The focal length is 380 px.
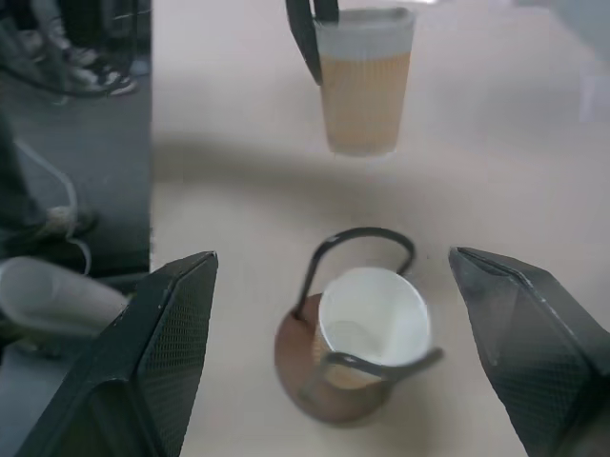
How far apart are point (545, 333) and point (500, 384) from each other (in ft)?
0.062

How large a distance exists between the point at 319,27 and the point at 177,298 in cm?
21.1

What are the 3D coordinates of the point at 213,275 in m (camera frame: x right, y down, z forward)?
(-0.023, 0.013, 0.100)

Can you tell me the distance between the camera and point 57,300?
48.1 centimetres

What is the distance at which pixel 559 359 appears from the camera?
62mm

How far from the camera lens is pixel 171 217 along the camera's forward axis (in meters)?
0.372

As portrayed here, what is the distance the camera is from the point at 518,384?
73 millimetres

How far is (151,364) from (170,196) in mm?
347

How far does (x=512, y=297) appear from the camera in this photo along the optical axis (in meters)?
0.073

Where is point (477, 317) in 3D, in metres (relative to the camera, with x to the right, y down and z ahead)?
(0.041, 0.021, 0.087)

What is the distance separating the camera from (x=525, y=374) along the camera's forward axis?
7.0 cm

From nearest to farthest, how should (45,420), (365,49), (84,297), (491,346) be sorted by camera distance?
(45,420)
(491,346)
(365,49)
(84,297)

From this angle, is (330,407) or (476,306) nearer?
(476,306)

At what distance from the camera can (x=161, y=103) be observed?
463mm

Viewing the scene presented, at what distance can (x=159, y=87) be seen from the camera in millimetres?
479

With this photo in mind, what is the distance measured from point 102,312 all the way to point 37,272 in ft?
0.423

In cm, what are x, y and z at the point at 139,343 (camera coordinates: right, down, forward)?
(-2.6, 1.9, 6.1)

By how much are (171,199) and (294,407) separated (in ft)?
0.760

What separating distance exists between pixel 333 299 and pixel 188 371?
7.15 inches

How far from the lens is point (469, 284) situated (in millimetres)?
91

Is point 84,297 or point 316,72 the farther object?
point 84,297

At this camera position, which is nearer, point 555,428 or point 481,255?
point 555,428

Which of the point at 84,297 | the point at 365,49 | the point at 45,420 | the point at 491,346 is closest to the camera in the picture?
the point at 45,420
